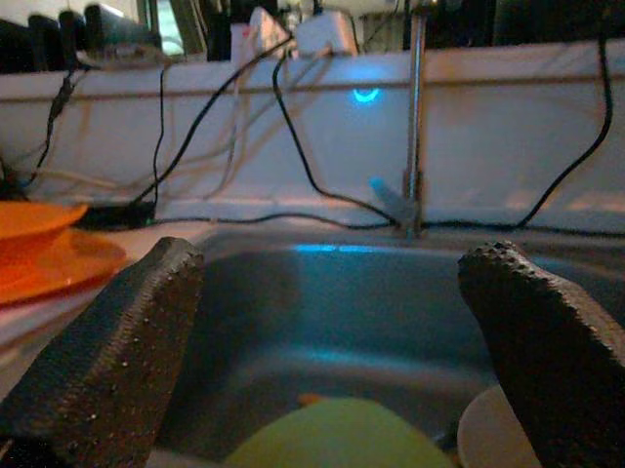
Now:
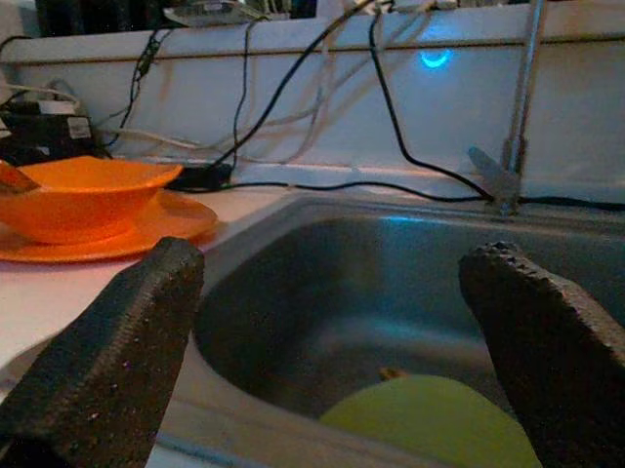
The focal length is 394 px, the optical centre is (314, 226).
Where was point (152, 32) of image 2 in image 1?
[67, 73]
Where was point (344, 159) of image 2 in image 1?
[262, 192]
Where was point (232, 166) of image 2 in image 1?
[154, 203]
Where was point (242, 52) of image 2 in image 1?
[158, 92]
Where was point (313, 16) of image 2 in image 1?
[228, 59]
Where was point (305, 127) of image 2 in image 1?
[224, 163]
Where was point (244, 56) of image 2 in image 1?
[160, 96]
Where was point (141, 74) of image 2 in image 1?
[55, 114]
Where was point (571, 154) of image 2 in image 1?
[464, 182]
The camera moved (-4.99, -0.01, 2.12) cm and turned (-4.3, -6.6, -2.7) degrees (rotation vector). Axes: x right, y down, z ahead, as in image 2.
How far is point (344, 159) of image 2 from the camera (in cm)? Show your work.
Match in image 1: (262, 192)
Lens distortion: small
Corrected for the turn = (262, 192) rotated by (4.3, 6.6, 2.7) degrees = (310, 161)
Parallax in x = 310 − 344 = -34 px
Pixels from centre = 310 − 314 = -4 px
Depth = (focal length × move right − pixels from centre × move ahead) / parallax = (394 × (-4.99) − (-4) × 2.12) / (-34) = (-1966.06 − (-8.48)) / (-34) = -1957.58 / (-34) = 57.6 cm
